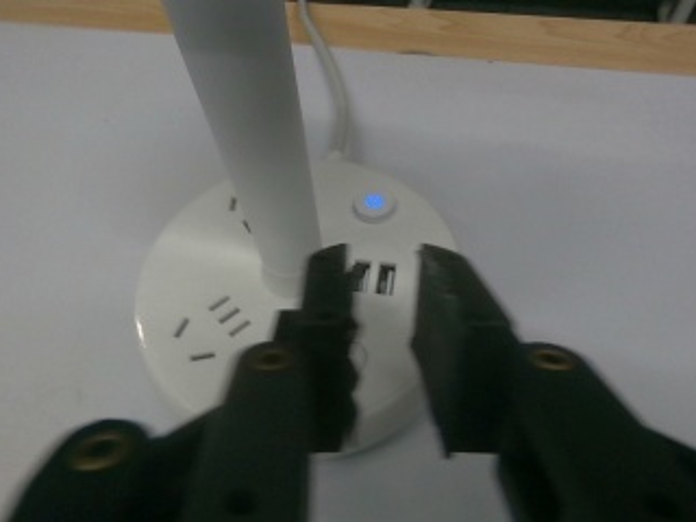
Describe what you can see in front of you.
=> A round white base with power outlets, USB ports and a lit blue button sits on a pale surface, with a white post rising from it and a cable running out the back. The dark fingers of the gripper reach in from the bottom, and a light wooden strip runs along the top of the view.
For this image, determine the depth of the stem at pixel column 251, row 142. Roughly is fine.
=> The camera is 11 cm from the stem at pixel column 251, row 142.
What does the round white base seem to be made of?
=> It seems to be made of smooth white plastic.
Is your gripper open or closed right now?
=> Open, with a gap between the fingers.
